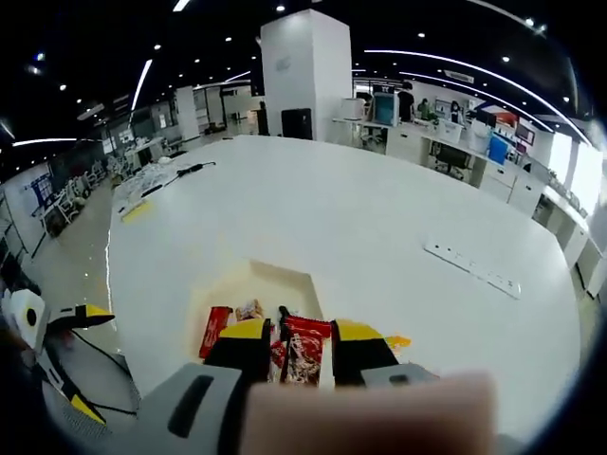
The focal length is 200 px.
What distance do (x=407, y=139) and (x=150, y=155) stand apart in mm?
5334

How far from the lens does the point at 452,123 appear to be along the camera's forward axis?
4.451 feet

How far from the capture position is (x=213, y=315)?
25.9 cm

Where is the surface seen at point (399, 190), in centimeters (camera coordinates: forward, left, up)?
(59.0, -32.1, 13.6)

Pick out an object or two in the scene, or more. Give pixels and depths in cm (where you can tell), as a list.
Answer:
- cream tray [277, 280]: 31.6 cm
- red snack packet [304, 353]
- power strip [471, 268]: 30.9 cm

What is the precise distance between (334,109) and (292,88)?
0.696m

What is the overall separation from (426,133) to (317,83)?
1.530 m

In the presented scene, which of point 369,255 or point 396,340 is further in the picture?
point 369,255

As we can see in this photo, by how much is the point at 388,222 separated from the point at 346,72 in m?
3.201

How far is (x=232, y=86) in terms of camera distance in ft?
16.830

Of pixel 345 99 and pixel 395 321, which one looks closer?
pixel 395 321

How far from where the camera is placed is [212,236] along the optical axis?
0.439 m

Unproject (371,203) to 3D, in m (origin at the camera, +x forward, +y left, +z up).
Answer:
(0.523, -0.191, 0.078)

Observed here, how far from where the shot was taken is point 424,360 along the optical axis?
0.197 meters

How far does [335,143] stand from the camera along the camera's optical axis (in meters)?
2.881

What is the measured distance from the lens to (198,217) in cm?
51.1

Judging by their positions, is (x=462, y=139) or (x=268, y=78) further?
(x=268, y=78)

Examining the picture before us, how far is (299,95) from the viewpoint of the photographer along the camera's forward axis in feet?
7.710
